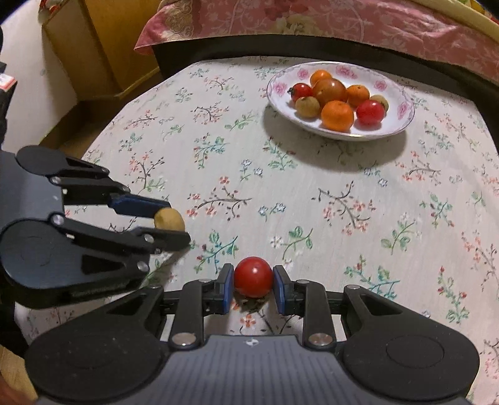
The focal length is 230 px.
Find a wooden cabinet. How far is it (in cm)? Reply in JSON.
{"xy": [103, 47], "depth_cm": 51.0}
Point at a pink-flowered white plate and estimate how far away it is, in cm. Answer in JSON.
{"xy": [281, 93], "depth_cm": 25.5}
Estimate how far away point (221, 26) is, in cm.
33.5
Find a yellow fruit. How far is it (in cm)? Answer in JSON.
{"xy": [168, 220], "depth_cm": 17.3}
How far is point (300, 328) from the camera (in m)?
0.143
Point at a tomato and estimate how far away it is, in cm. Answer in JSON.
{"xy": [253, 276], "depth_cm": 12.9}
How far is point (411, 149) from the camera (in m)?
0.206
